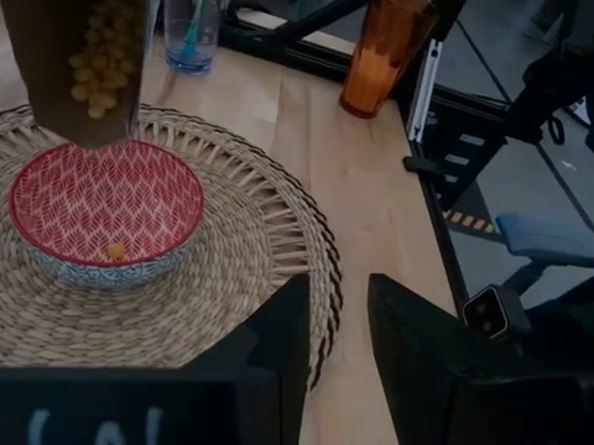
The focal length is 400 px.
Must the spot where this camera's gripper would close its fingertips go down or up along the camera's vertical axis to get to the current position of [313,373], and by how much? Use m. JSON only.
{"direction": "down", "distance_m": 0.090}

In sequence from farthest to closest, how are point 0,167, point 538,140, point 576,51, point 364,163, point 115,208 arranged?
point 538,140, point 576,51, point 364,163, point 0,167, point 115,208

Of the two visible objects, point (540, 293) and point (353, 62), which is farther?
point (540, 293)

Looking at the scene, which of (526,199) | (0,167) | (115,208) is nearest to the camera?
(115,208)

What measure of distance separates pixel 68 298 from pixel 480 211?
2132 millimetres

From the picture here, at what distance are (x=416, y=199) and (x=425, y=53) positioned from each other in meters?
0.244

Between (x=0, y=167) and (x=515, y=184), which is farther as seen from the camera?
(x=515, y=184)

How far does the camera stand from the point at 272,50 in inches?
23.90

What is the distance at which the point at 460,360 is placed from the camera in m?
0.061

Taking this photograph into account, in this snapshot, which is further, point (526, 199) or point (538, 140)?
point (526, 199)

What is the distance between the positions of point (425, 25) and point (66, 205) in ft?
1.531

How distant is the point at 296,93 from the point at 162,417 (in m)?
0.575

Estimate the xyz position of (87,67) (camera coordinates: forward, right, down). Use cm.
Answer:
(21.2, -11.0, -8.1)

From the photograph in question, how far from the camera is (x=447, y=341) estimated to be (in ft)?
0.221

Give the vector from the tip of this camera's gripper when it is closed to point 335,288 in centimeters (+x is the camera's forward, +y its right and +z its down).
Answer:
(24.0, 2.1, 3.8)

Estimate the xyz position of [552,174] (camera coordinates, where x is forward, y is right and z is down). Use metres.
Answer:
(2.649, 1.734, -0.323)

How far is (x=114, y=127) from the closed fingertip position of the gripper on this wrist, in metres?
0.195

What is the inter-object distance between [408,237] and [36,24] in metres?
0.361

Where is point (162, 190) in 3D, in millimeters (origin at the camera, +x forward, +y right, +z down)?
(303, -100, -24)

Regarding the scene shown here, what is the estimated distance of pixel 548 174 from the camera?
103.57 inches

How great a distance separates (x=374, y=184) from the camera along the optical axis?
480 mm

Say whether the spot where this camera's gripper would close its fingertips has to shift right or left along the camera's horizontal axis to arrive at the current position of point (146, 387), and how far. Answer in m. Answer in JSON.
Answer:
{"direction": "left", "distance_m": 0.026}

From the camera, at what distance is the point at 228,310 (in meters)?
0.305

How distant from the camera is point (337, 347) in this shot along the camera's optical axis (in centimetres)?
31.6

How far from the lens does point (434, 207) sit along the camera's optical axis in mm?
489

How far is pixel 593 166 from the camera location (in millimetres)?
2956

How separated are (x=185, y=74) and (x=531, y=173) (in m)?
2.658
